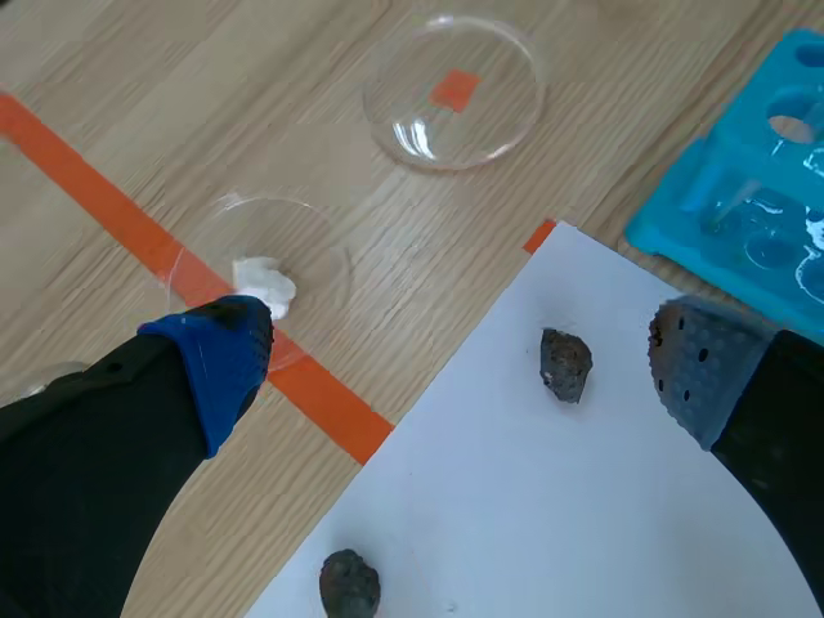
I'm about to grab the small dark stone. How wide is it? 1.8 centimeters.
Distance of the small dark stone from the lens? 18.7 centimeters.
